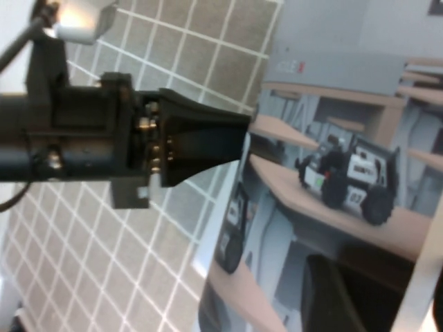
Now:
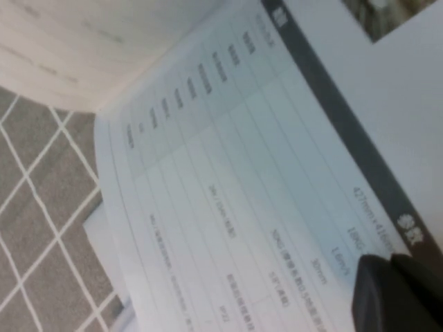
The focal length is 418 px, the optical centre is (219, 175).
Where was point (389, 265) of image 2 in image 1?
on the gripper
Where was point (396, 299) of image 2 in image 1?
on the gripper
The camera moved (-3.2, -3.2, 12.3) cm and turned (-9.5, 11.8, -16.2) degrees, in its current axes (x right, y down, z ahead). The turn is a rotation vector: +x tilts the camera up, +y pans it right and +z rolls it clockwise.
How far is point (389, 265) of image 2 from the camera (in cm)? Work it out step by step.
Same point in image 1: it moves with the camera, so can't triangulate
Depth ≈ 10.7 cm
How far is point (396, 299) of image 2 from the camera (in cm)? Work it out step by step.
Same point in image 1: it moves with the camera, so can't triangulate
Depth ≈ 9.0 cm
